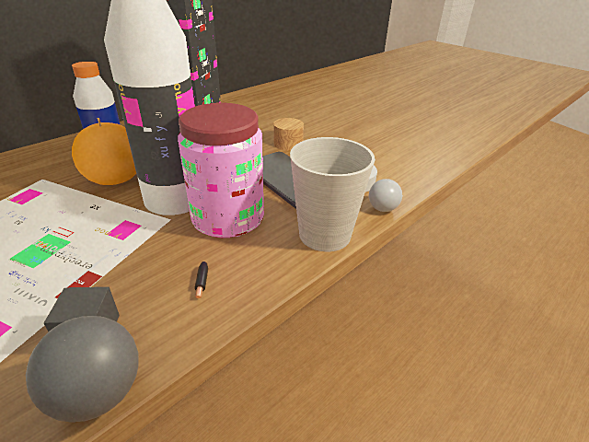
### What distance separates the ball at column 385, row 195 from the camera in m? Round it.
0.45m.

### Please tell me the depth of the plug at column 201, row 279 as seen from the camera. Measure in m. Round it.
0.36m.

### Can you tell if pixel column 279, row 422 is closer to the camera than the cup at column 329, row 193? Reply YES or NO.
NO.

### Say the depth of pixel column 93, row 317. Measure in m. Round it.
0.26m.

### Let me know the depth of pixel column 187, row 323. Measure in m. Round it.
0.34m.

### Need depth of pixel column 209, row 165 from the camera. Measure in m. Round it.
0.37m.

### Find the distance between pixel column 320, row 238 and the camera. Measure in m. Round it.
0.40m.

